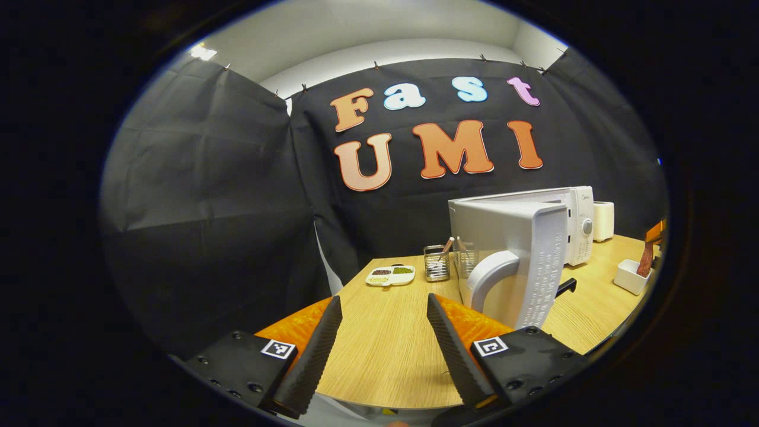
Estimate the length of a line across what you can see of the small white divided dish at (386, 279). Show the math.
Real size ≈ 16.4 cm
Edge pixels: (365, 278), (414, 274)
Size in the image = √((414 - 365)² + (278 - 274)²) = 49 px
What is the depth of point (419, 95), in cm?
82.9
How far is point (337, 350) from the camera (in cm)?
24.2
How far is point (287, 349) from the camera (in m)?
0.061
